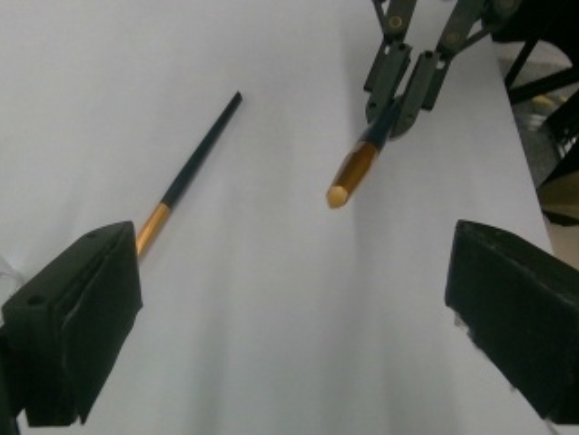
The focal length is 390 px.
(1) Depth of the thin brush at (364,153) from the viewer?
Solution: 160mm
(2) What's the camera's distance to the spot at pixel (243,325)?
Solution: 197mm
